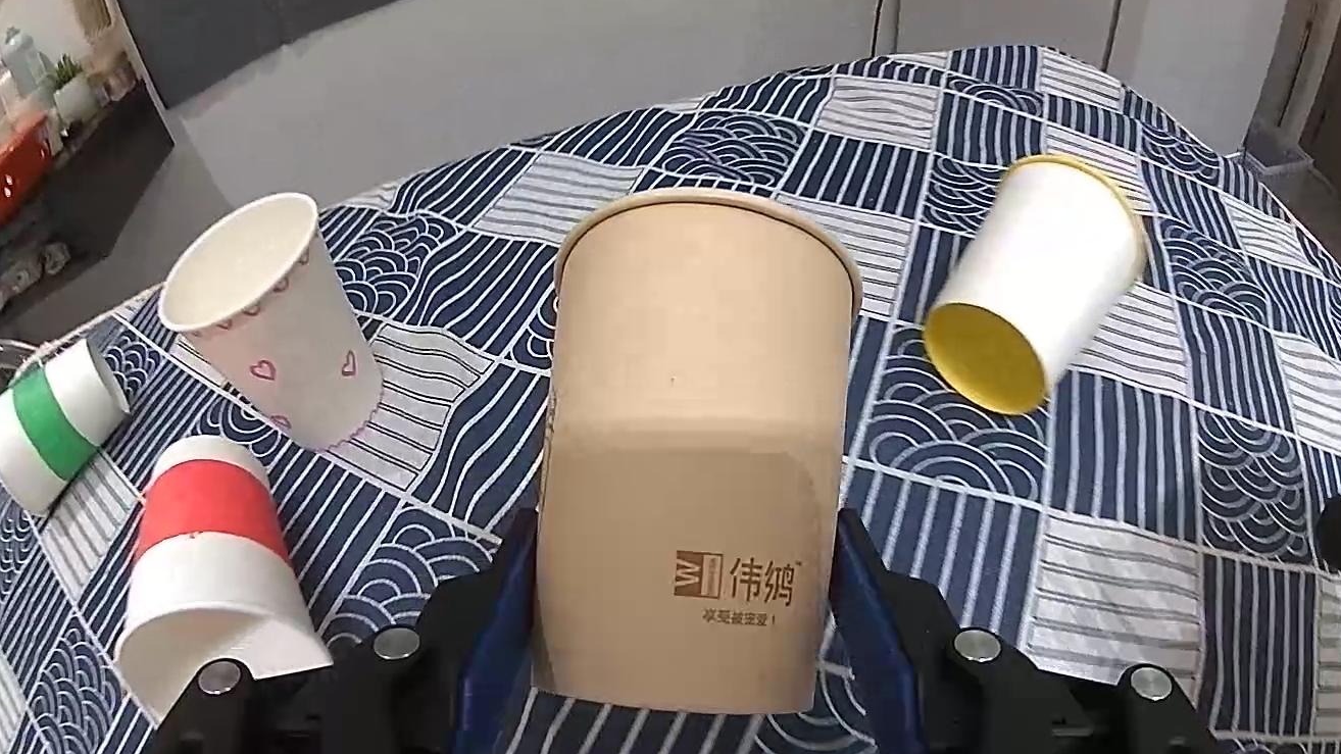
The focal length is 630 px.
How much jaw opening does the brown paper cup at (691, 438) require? 5.4 cm
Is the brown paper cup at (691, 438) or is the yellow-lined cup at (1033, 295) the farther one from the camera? The yellow-lined cup
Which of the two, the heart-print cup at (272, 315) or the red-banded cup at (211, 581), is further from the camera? The heart-print cup
